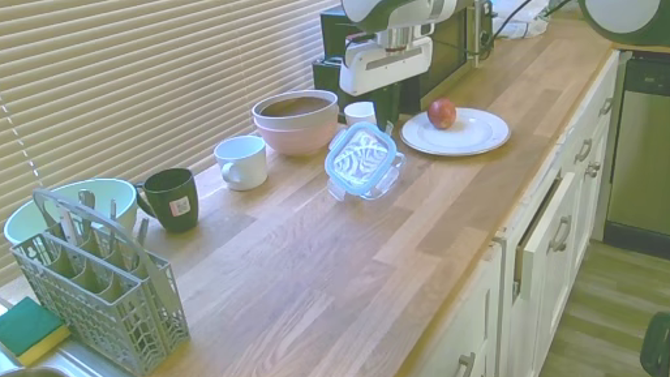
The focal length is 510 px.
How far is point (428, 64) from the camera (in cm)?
96.6
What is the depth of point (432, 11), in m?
0.749
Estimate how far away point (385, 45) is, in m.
0.855
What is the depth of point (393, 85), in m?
0.929
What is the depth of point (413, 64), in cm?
93.8
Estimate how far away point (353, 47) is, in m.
0.838
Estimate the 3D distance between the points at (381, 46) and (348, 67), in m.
0.066
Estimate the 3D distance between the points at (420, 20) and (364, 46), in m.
0.134
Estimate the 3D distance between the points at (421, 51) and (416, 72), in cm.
3.9
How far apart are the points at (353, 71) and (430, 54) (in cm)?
18.4
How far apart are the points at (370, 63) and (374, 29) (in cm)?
14.3
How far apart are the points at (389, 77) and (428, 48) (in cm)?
10.2
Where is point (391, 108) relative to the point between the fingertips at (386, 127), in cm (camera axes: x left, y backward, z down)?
-1.0, 2.6, -3.3
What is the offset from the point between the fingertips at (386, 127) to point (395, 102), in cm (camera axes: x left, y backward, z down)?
-1.7, 2.5, -4.5
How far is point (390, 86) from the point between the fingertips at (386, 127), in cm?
8.8
